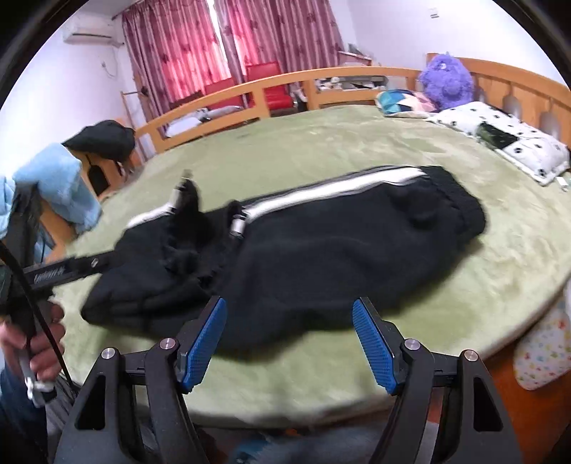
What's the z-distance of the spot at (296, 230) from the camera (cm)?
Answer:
~29.9cm
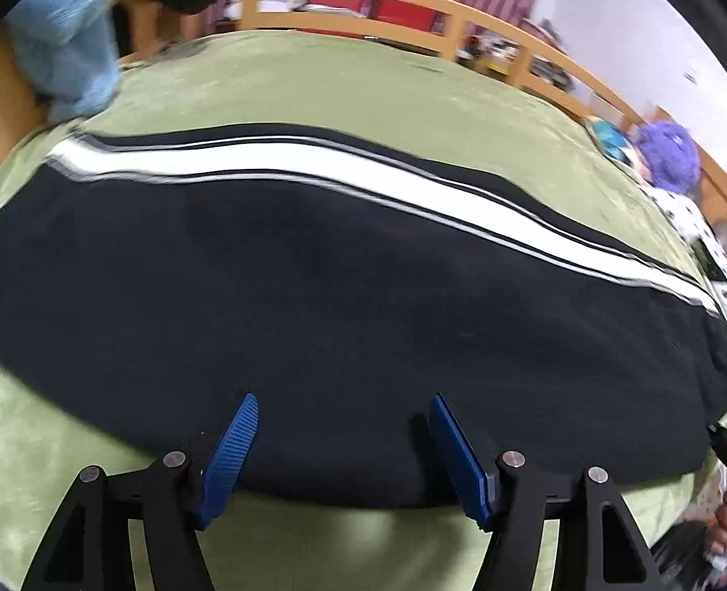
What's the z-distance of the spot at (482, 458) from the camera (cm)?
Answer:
~7.4cm
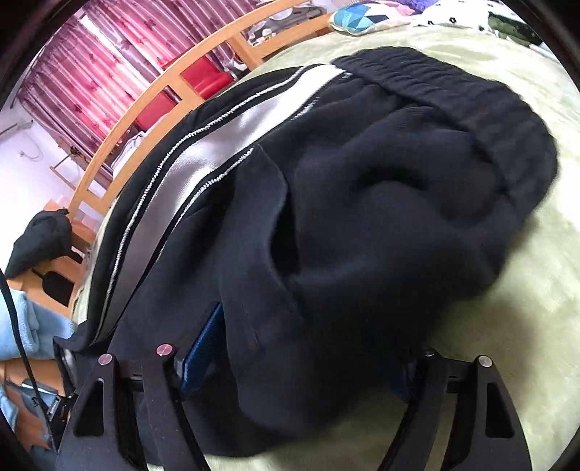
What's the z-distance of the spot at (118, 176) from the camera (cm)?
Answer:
~71.5cm
